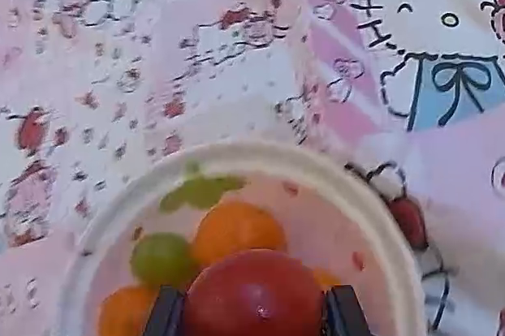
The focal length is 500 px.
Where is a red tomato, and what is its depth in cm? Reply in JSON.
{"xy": [253, 312], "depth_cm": 10.5}
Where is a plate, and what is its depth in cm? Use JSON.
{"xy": [390, 260], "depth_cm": 19.9}
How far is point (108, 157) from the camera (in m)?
0.30
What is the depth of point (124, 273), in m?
0.27
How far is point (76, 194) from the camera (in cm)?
29.9
